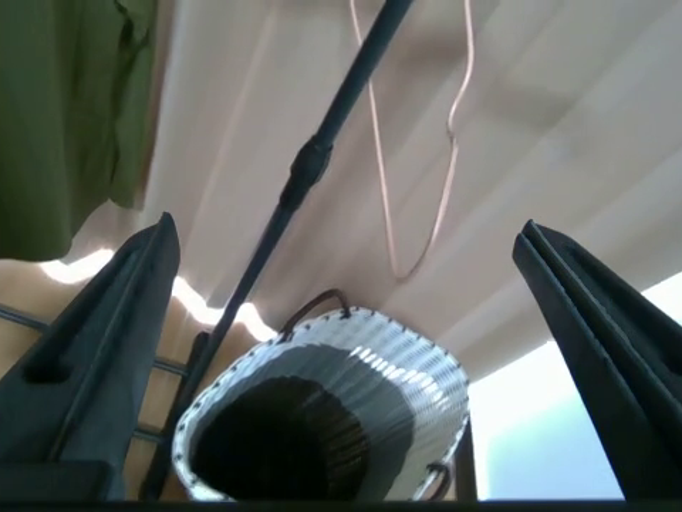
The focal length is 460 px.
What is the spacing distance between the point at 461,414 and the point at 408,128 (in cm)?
50.3

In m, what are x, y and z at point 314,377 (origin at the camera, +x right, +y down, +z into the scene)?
(-0.058, 0.274, 1.041)

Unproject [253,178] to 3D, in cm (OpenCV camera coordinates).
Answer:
(-17.0, -15.1, 90.1)

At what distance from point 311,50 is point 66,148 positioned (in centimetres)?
37.9

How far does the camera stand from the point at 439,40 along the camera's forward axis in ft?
2.181

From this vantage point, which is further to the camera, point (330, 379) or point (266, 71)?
point (330, 379)

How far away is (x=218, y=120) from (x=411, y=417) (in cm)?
67.6

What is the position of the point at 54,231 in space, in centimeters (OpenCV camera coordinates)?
(-43.8, -3.8, 68.6)

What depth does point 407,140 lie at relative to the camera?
0.807 metres

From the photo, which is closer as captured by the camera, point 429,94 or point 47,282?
point 429,94

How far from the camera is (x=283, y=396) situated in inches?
41.42

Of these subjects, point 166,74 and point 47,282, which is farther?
point 47,282

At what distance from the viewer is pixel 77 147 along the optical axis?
0.667 m

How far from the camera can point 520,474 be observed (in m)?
1.049

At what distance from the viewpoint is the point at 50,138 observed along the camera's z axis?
57.0 centimetres

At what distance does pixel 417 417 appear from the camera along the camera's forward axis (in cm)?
92.3

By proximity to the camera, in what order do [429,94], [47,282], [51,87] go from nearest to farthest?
1. [51,87]
2. [429,94]
3. [47,282]

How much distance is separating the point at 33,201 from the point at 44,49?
0.227 meters

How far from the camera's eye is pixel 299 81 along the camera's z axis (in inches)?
28.71

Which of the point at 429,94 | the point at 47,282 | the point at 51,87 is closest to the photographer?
the point at 51,87

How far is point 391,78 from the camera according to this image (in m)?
0.718

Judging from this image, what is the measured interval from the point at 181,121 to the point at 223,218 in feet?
0.846

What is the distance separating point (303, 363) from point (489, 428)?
53.9 centimetres
